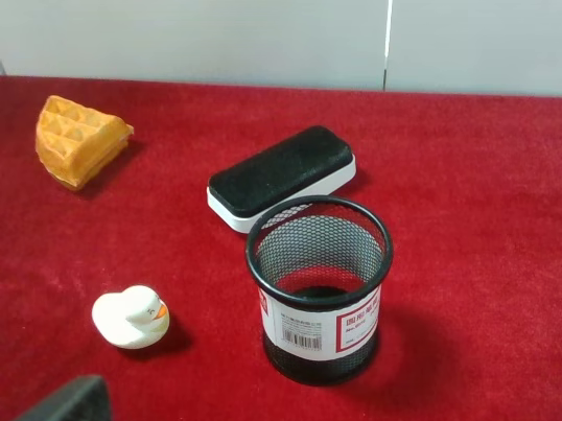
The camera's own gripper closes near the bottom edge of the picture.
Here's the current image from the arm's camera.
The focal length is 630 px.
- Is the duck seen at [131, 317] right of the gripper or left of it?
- left
